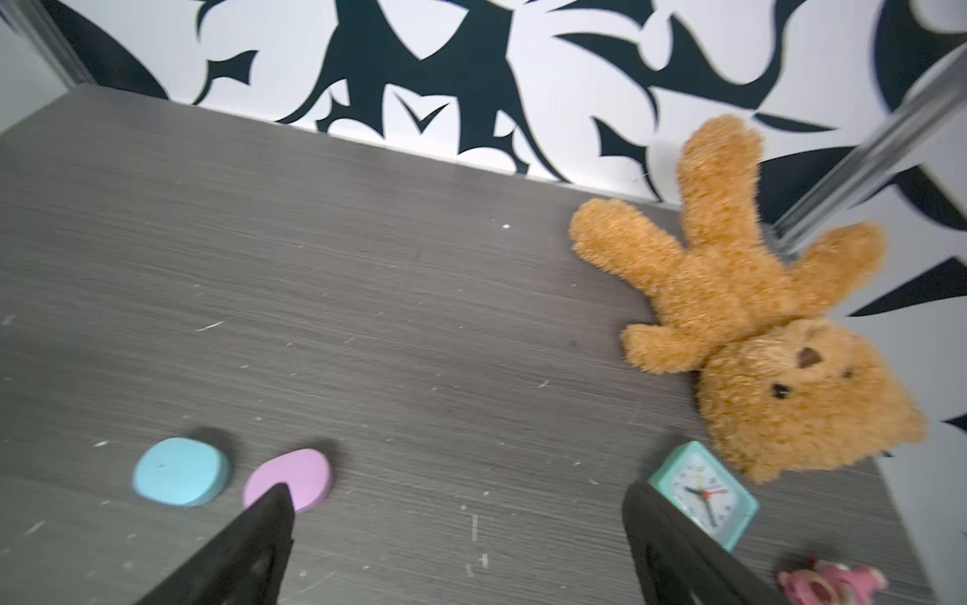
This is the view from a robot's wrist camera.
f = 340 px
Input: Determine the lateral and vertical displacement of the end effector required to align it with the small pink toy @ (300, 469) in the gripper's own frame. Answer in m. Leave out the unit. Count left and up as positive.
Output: [0.129, -0.134]
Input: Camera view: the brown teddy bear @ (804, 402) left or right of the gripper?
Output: right
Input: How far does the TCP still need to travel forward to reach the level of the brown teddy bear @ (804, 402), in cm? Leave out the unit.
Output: 14.6
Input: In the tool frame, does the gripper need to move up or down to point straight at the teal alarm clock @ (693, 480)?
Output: down
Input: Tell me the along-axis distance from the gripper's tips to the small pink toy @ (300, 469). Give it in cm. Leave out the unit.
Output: 11.7
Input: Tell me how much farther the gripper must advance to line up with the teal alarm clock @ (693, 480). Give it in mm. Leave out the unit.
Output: 127
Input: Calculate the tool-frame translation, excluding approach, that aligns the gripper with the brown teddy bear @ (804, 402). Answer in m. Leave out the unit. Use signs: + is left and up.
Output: [-0.265, -0.095]
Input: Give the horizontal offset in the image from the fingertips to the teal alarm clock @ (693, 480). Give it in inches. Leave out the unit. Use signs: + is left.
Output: -7.3
